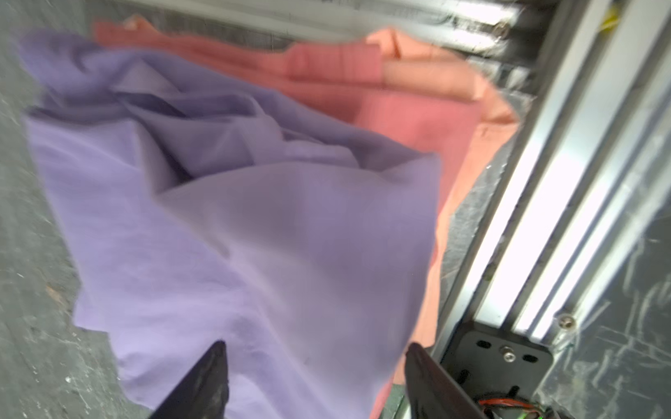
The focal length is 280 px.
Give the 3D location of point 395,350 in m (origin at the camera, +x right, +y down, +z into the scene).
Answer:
(0.025, 0.056, 0.121)

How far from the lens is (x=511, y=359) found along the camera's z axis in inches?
8.94

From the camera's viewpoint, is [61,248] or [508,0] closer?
[508,0]

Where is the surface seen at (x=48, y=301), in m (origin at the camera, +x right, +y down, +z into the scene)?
(-0.308, 0.092, 0.279)

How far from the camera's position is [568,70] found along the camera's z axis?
168 mm

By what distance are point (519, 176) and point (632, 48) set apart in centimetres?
8.1

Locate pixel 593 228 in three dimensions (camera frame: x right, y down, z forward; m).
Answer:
(0.169, 0.011, 0.195)

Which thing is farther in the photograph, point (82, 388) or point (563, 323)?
point (82, 388)

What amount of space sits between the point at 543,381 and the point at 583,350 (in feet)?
0.125

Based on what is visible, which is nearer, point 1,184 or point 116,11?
point 116,11

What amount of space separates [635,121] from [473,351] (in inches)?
6.90

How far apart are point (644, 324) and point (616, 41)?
18.1 cm

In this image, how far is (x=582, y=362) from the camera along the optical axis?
22.9 centimetres

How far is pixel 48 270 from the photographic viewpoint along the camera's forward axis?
0.867 feet

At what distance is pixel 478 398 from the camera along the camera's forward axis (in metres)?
0.243

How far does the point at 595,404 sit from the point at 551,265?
124 mm

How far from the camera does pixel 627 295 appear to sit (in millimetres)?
206

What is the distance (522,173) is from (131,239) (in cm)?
23.4

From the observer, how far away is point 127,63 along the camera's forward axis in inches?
4.90

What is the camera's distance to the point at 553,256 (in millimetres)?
205

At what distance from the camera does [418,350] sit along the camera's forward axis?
89 millimetres

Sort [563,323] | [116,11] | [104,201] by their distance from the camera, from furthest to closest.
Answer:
[563,323]
[116,11]
[104,201]

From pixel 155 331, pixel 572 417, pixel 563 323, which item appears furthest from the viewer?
pixel 572 417
